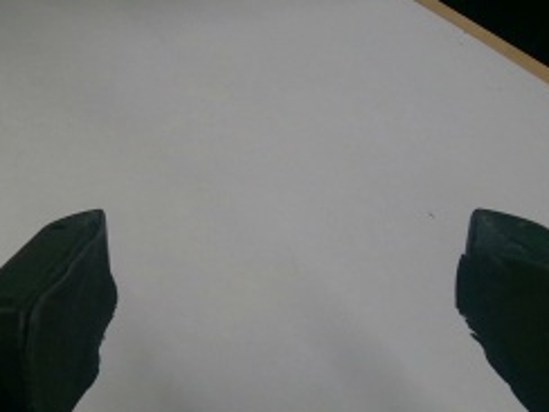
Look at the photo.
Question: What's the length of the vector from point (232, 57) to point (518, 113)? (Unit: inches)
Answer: 7.9 in.

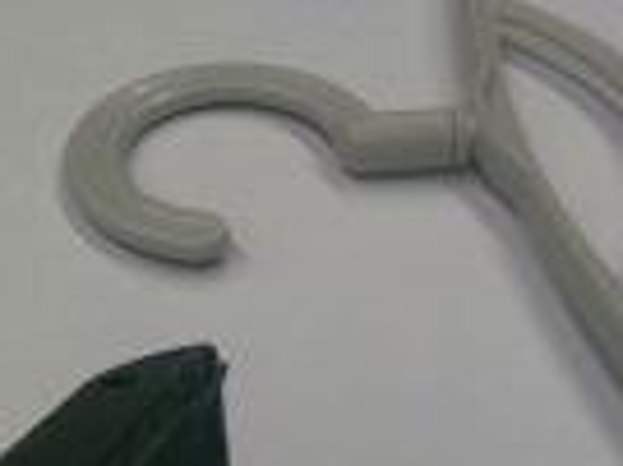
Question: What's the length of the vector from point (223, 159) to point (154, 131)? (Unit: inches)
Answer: 0.7 in.

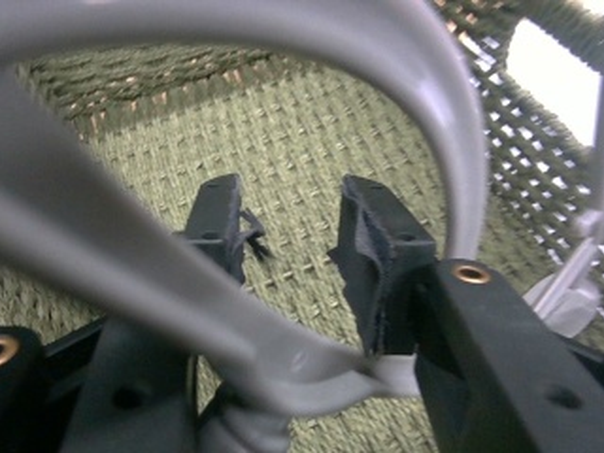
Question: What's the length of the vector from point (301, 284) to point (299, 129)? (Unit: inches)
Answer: 4.8 in.

